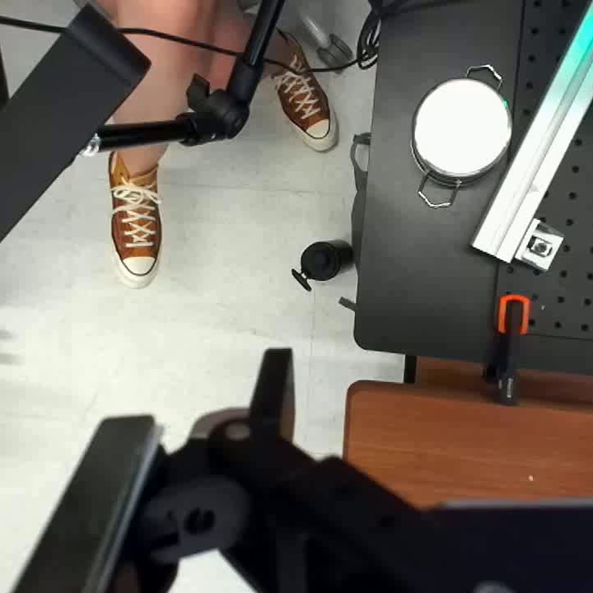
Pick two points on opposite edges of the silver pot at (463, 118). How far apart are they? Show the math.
Actual span: about 8.5 cm
Opposite edges: (411, 143), (511, 129)
Apparent span = sqrt((511 - 411)^2 + (143 - 129)^2) = 101 px
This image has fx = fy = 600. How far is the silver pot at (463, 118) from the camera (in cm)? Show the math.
Depth = focal length * actual span / apparent span = 600 * 8.5 / 101 = 50.5 cm
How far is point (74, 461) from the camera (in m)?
1.631
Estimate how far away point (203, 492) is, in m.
0.105
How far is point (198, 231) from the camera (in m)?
1.516
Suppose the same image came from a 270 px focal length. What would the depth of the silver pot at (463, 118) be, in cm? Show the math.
Depth = focal length * actual span / apparent span = 270 * 8.5 / 101 = 22.7 cm
